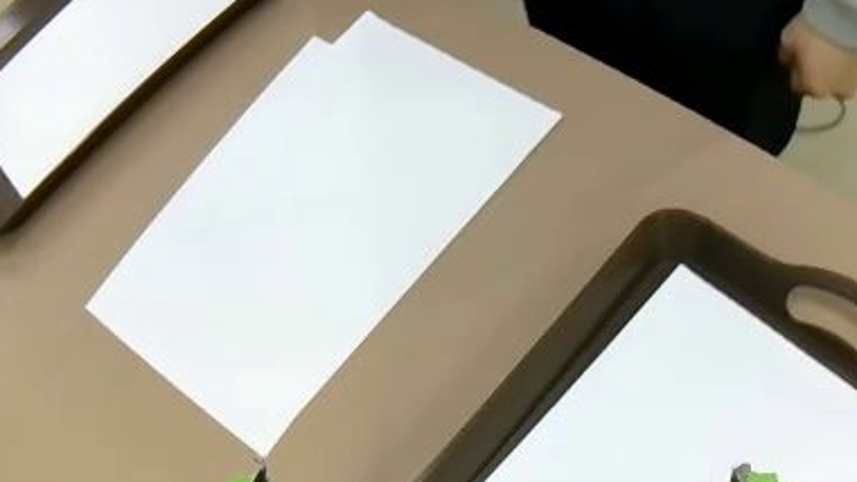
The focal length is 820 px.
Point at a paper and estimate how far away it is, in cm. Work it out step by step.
Pixel: (375, 147)
Endpoints: (169, 381), (451, 59)
Span in the image = sqrt((451 - 169)^2 + (381 - 59)^2) = 428 px
Physical span ≈ 32.5 cm
Depth = focal length * physical span / span in the image = 820 * 32.5 / 428 = 62.3 cm
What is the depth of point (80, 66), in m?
0.706
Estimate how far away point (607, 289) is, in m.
0.497
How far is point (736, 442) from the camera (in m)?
0.455
